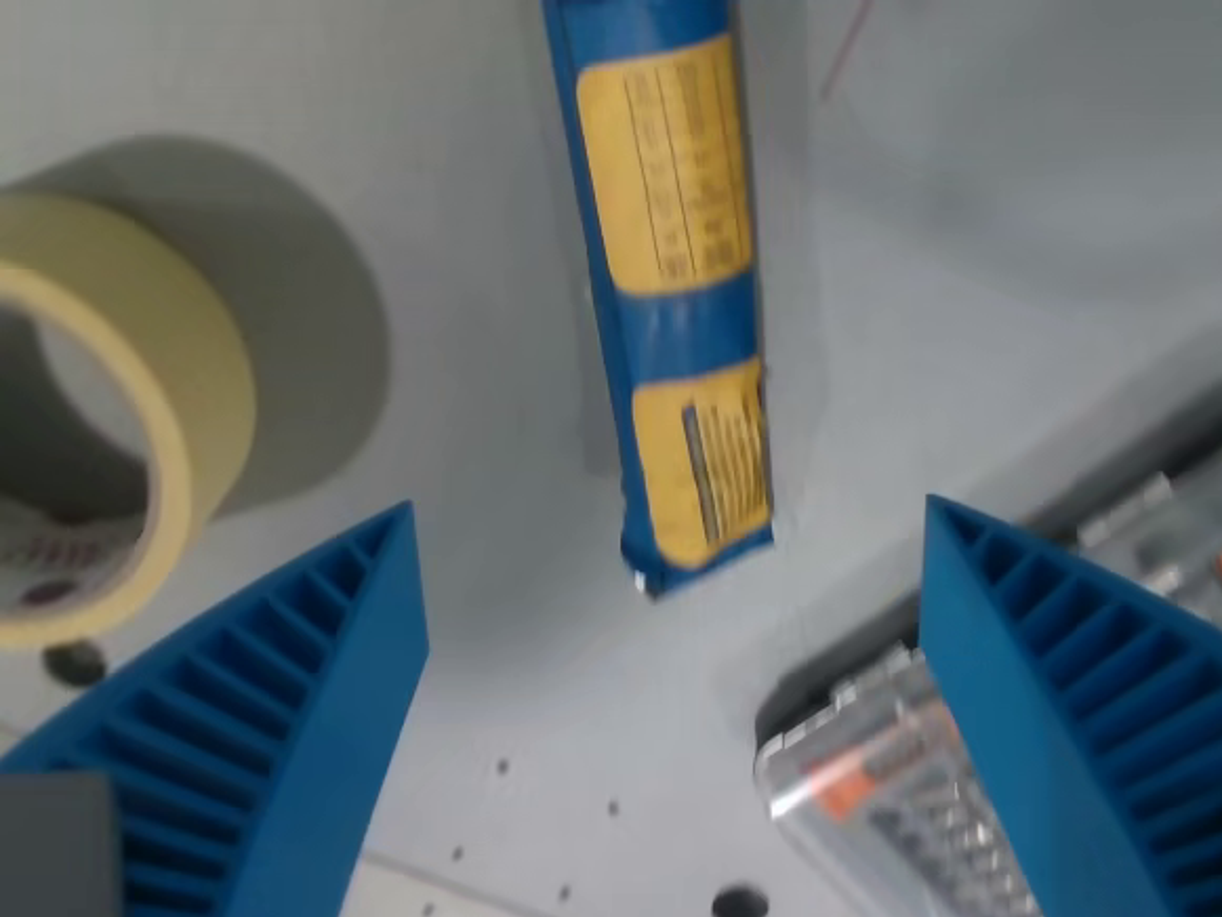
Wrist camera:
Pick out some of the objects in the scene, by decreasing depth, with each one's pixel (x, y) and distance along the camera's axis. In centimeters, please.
- masking tape roll: [173, 348]; 28.7 cm
- blue plastic wrapped package: [648, 89]; 26.6 cm

